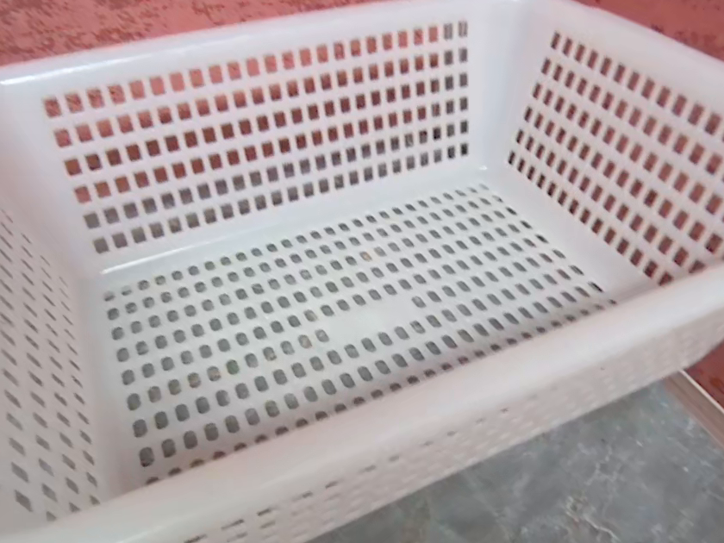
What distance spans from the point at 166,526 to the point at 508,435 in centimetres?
14.7

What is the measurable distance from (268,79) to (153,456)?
200 millimetres

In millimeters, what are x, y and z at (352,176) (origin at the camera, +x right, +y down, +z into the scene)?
(-6, -55, 383)

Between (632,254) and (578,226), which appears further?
(578,226)

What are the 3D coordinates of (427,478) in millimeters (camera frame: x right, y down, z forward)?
(26, 77, 222)

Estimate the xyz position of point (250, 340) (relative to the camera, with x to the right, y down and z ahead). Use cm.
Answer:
(-5.7, 3.4, 29.9)

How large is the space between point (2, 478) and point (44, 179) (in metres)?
0.185

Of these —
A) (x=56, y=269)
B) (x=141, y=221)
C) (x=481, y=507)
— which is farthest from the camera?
(x=141, y=221)

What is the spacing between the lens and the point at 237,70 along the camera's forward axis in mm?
334

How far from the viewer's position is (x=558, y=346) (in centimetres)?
15.5

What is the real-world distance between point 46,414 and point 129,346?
0.298 ft

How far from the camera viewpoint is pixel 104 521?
0.378 feet

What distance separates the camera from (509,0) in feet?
1.228

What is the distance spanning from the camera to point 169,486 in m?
0.122

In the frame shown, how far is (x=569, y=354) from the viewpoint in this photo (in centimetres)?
15.4

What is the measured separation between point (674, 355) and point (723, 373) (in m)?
0.116

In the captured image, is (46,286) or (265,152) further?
(265,152)

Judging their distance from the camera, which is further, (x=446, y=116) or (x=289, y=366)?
(x=446, y=116)

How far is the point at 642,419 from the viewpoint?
0.264 meters

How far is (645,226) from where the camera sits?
31.1 cm

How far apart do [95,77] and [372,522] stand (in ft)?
0.789

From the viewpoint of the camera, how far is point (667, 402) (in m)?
0.272

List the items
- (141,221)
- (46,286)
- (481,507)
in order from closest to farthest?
(481,507) → (46,286) → (141,221)
